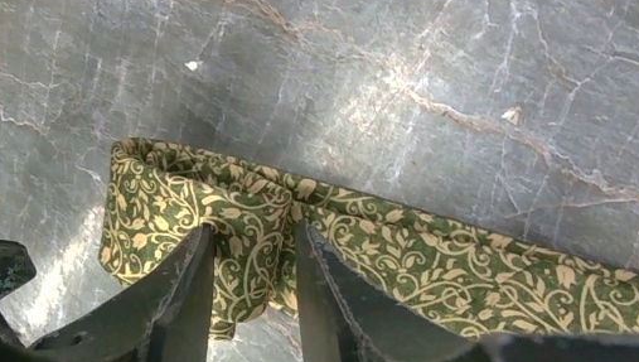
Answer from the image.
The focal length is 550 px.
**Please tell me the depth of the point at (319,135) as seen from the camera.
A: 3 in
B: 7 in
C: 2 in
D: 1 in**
B: 7 in

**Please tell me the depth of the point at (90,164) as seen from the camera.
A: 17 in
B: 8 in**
B: 8 in

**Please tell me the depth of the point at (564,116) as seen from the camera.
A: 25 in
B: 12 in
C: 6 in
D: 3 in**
C: 6 in

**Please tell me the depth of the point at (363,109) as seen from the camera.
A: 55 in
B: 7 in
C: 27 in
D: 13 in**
B: 7 in

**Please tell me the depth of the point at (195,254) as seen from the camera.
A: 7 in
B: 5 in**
B: 5 in

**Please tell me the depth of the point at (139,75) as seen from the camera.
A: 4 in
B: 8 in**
B: 8 in

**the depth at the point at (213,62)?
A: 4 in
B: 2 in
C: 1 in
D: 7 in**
D: 7 in

